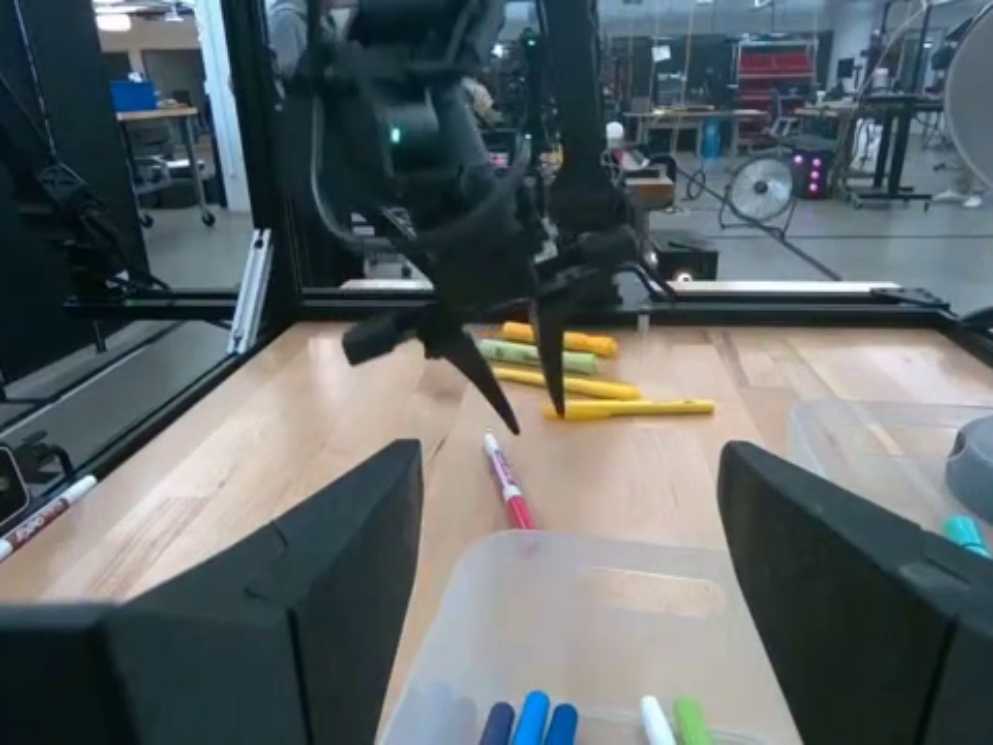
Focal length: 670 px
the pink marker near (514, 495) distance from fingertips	333 millimeters
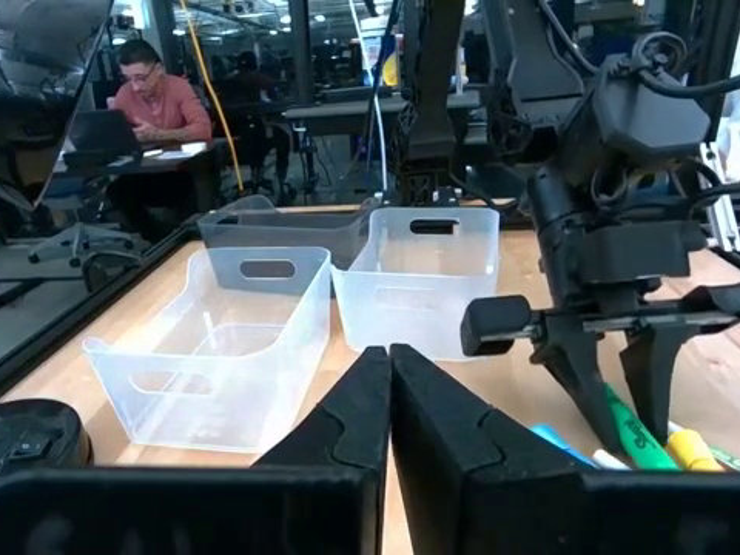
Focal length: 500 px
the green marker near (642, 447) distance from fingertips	266 millimeters
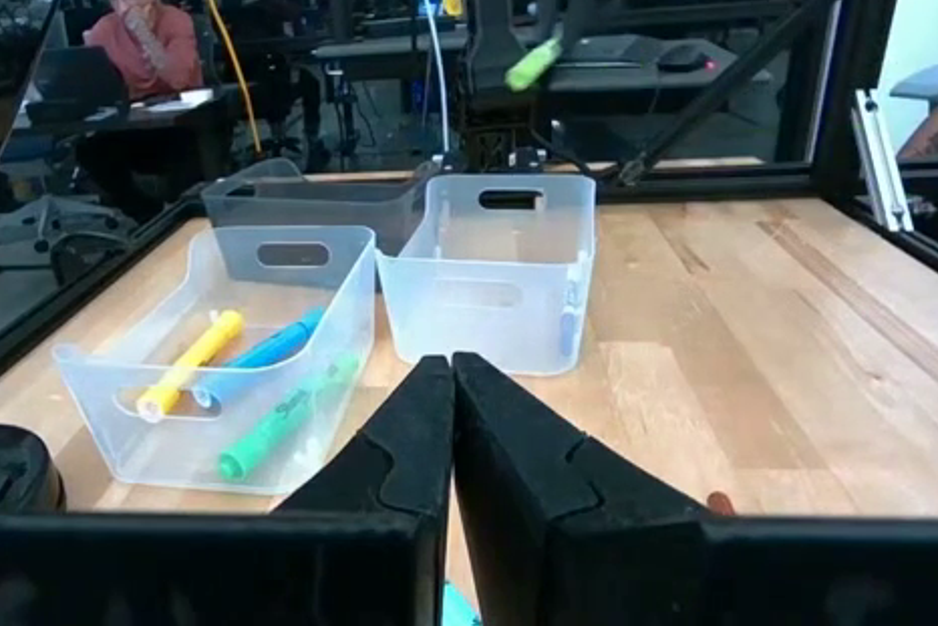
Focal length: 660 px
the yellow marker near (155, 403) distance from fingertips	246 millimeters
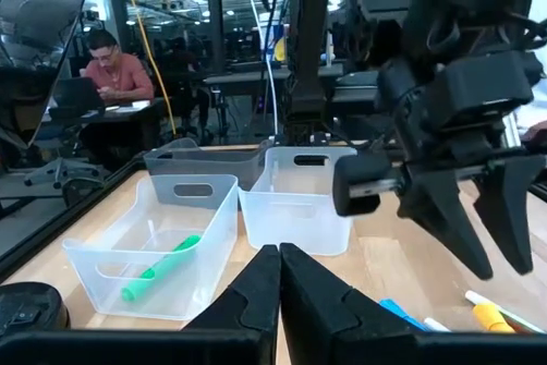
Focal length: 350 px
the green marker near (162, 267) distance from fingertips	223 millimeters
